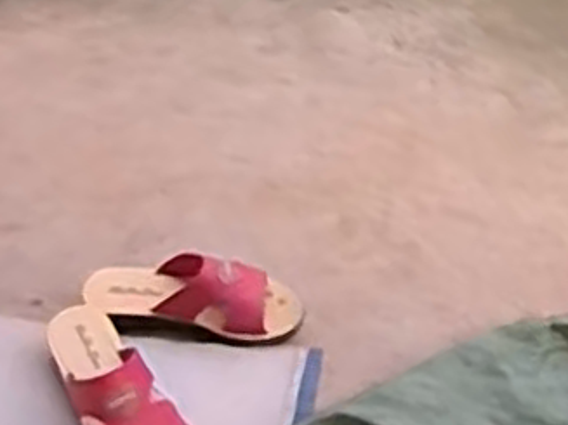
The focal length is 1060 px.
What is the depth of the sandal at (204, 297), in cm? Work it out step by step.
Edge pixels: (87, 278), (302, 320)
Real span ≈ 23.3 cm
Apparent span = √((302 − 87)² + (320 − 278)²) = 219 px
Distance from the camera = focal length × real span ÷ apparent span = 1060 × 23.3 ÷ 219 = 112.8 cm
